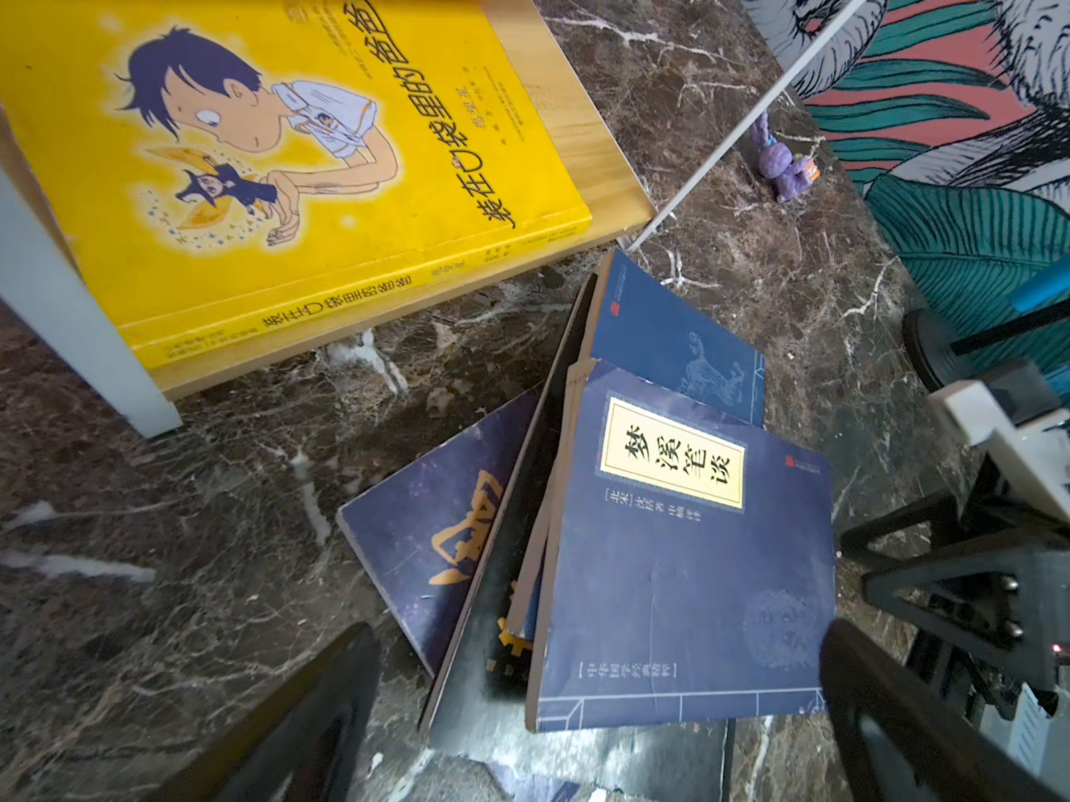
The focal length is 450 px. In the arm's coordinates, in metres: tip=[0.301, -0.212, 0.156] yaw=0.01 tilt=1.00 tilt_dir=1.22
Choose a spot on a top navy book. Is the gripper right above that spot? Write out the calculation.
Top navy book: pixel (655, 335)
Going straight down, the gripper lands at: (475, 629)
Gap right in the picture ≈ 0.079 m
Gap up in the picture ≈ 0.135 m
Picture right, in the arm's axes = (cos(yaw), sin(yaw)) = (cos(0.01), sin(0.01)) = (1.000, 0.010)
Picture up, in the arm's axes = (-sin(yaw), cos(yaw)) = (-0.010, 1.000)
Move = gap right · picture right + gap up · picture up = 0.079 · (1.000, 0.010) + 0.135 · (-0.010, 1.000) = (0.078, 0.136) m
Target = tip + move = (0.301, -0.212) + (0.078, 0.136) = (0.379, -0.076) m
Distance to move = √(0.078² + 0.136²) = 0.157 m
Lined up (within 0.02 m)? 0.157 ≥ 0.02, so no
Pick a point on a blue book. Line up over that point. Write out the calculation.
Blue book: pixel (418, 522)
Going straight down, the gripper lands at: (475, 629)
Gap right in the picture ≈ -0.026 m
Gap up in the picture ≈ 0.036 m
Picture right, in the arm's axes = (cos(yaw), sin(yaw)) = (cos(0.01), sin(0.01)) = (1.000, 0.010)
Picture up, in the arm's axes = (-sin(yaw), cos(yaw)) = (-0.010, 1.000)
Move = gap right · picture right + gap up · picture up = -0.026 · (1.000, 0.010) + 0.036 · (-0.010, 1.000) = (-0.026, 0.036) m
Target = tip + move = (0.301, -0.212) + (-0.026, 0.036) = (0.275, -0.176) m
Distance to move = √((-0.026)² + 0.036²) = 0.044 m
Lined up already (within 0.02 m)? 0.044 ≥ 0.02, so no
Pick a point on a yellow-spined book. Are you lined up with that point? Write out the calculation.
Yellow-spined book: pixel (285, 160)
Going straight down, the gripper lands at: (475, 629)
Gap right in the picture ≈ -0.101 m
Gap up in the picture ≈ 0.163 m
Picture right, in the arm's axes = (cos(yaw), sin(yaw)) = (cos(0.01), sin(0.01)) = (1.000, 0.010)
Picture up, in the arm's axes = (-sin(yaw), cos(yaw)) = (-0.010, 1.000)
Move = gap right · picture right + gap up · picture up = -0.101 · (1.000, 0.010) + 0.163 · (-0.010, 1.000) = (-0.103, 0.162) m
Target = tip + move = (0.301, -0.212) + (-0.103, 0.162) = (0.198, -0.050) m
Distance to move = √((-0.103)² + 0.162²) = 0.192 m
Lined up (within 0.02 m)? 0.192 ≥ 0.02, so no
